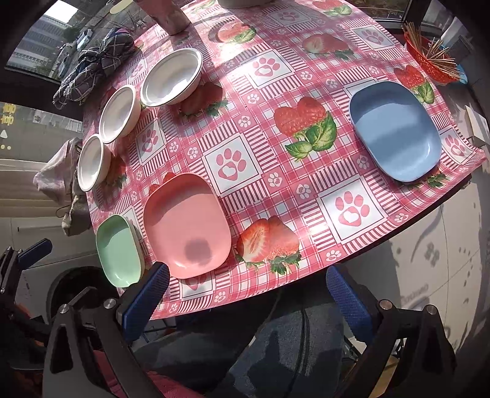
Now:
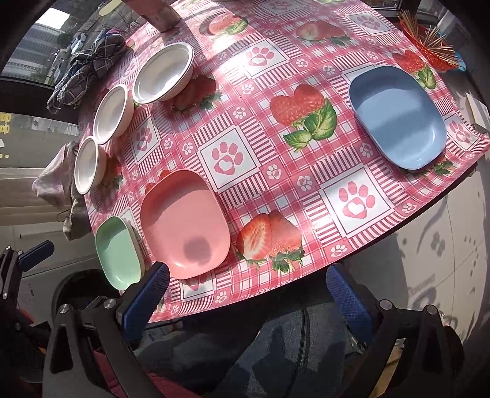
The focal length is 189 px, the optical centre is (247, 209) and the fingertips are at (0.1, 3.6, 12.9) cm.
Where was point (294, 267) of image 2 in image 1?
[290, 270]
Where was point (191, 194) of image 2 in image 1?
[194, 197]
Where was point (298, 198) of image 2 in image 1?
[296, 205]
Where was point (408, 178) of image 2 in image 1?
[402, 190]
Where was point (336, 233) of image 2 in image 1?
[331, 239]
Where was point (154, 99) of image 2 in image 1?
[162, 102]
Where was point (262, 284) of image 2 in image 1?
[260, 285]
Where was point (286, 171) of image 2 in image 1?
[287, 179]
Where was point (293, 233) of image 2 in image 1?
[291, 238]
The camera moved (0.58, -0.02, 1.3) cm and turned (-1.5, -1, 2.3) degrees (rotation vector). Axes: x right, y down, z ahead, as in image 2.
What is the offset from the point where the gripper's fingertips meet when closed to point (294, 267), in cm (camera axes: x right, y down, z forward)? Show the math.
Same point in image 1: (290, 270)
Lens distortion: small
Corrected for the turn = (290, 270) rotated by (1.5, 1, -2.3) degrees = (295, 263)
Shift in y = 263 − 267 = -4 px, too small to triangulate
Depth ≈ 19.2 cm
Right of the camera ≈ 5.0 cm
Down from the camera ≈ 6.3 cm
Offset = (right, down, depth) − fingertips = (5.0, 6.3, 19.2) − (0.1, 3.6, 12.9) = (4.9, 2.7, 6.3) cm
Would the fingertips close on that exact spot? no
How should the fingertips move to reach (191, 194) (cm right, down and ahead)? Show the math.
Same point in image 1: (194, 197)
Lens distortion: small
Corrected for the turn = (194, 197) rotated by (1.5, 1, -2.3) degrees = (197, 194)
Shift in x = 197 − 191 = 6 px, too small to triangulate
Depth ≈ 26.7 cm
Right of the camera ≈ -8.2 cm
Down from the camera ≈ -2.2 cm
Offset = (right, down, depth) − fingertips = (-8.2, -2.2, 26.7) − (0.1, 3.6, 12.9) = (-8.3, -5.8, 13.8) cm
Would the fingertips close on that exact spot? no
